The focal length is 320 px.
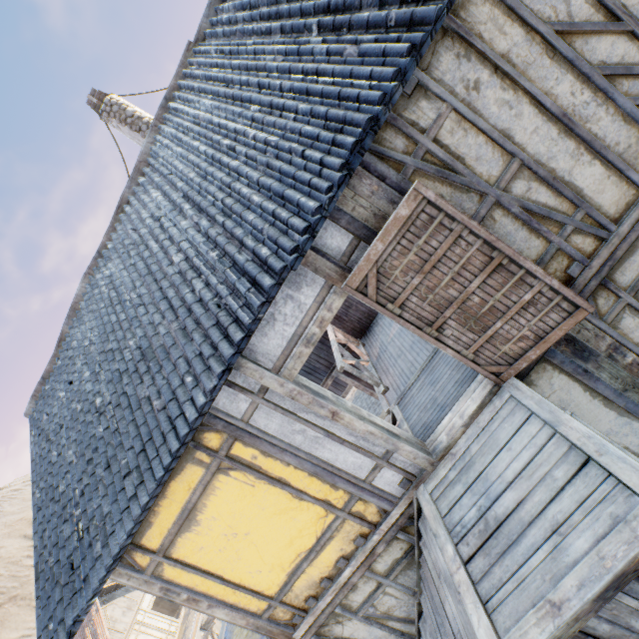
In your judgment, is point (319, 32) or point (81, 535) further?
point (81, 535)

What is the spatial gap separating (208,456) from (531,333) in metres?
3.92

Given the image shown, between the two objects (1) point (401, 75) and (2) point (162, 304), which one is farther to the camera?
(2) point (162, 304)

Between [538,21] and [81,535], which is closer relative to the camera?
[538,21]

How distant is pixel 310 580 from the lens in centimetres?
450

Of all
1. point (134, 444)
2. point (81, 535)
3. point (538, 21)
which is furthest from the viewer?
point (81, 535)

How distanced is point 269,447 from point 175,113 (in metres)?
5.30

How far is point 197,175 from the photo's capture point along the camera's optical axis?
416cm

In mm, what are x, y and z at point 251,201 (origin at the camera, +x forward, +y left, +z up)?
(3191, 683, 1182)

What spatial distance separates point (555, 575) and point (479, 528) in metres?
0.74

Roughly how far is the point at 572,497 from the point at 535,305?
1.70 meters

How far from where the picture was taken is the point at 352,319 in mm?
9031

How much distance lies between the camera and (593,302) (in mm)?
3600

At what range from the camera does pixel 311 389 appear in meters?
3.77

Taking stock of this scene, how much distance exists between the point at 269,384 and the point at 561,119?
396 centimetres

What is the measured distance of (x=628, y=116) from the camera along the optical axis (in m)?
3.11

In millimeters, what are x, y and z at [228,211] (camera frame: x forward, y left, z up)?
(3461, 990, 1173)

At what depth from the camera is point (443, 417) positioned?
176 inches

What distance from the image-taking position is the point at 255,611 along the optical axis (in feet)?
15.1

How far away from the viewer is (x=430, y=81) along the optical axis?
292 cm

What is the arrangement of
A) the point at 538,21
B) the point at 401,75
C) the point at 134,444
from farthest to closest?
the point at 134,444 → the point at 538,21 → the point at 401,75

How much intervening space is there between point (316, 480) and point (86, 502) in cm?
294

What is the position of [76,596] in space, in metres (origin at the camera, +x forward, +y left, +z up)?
(3.78, 2.88, -3.28)
